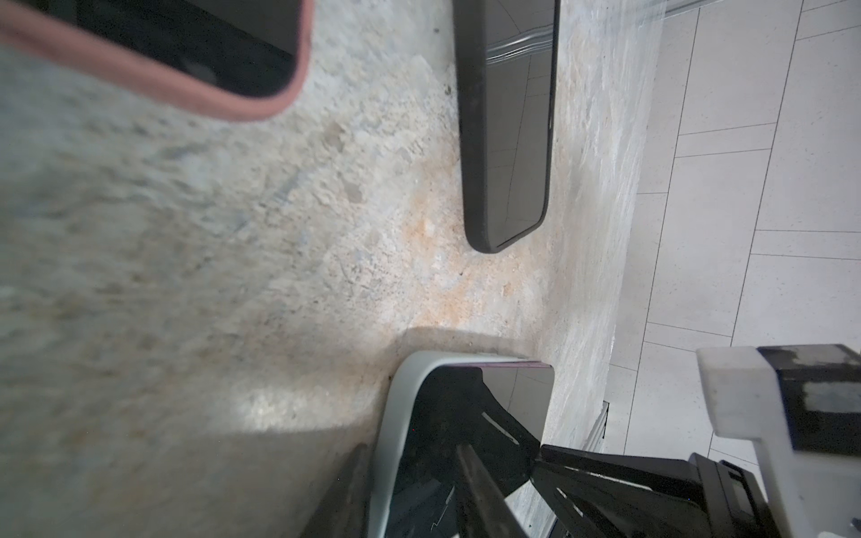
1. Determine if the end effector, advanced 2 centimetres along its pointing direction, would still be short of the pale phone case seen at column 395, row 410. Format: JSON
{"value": false}
